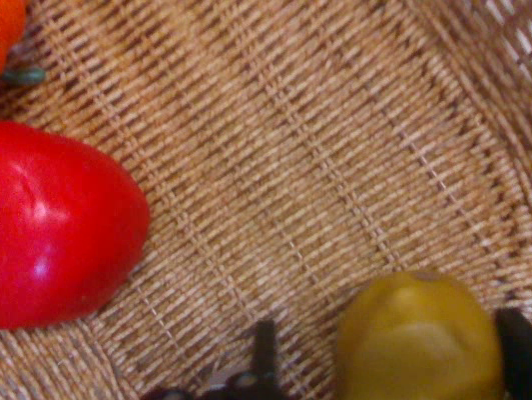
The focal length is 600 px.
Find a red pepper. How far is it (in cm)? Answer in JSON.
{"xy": [39, 225], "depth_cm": 18.2}
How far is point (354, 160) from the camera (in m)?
0.218
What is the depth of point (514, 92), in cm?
20.0
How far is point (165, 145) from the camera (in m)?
0.226
